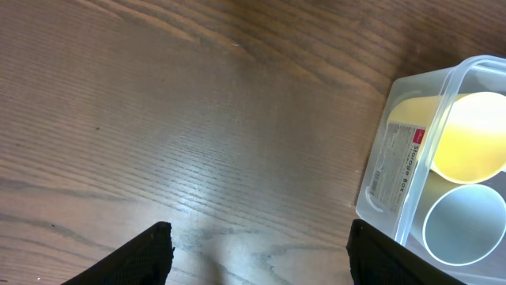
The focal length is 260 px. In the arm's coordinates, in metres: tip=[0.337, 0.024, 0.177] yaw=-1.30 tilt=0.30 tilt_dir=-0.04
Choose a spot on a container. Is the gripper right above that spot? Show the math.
Container: pixel (406, 142)
Going straight down, the gripper lands at: (237, 144)
Error right in the picture ≈ 0.146 m
Error up in the picture ≈ 0.013 m
Picture right, in the arm's axes = (cos(yaw), sin(yaw)) = (cos(-1.30), sin(-1.30)) = (0.267, -0.964)
Picture up, in the arm's axes = (-sin(yaw), cos(yaw)) = (0.964, 0.267)
Move = error right × picture right + error up × picture up = 0.146 × (0.267, -0.964) + 0.013 × (0.964, 0.267) = (0.052, -0.137) m
New position = tip + move = (0.337, 0.024) + (0.052, -0.137) = (0.389, -0.113) m
Distance to move = √(0.052² + (-0.137)²) = 0.147 m
Lined up (within 0.02 m)? 0.147 ≥ 0.02, so no
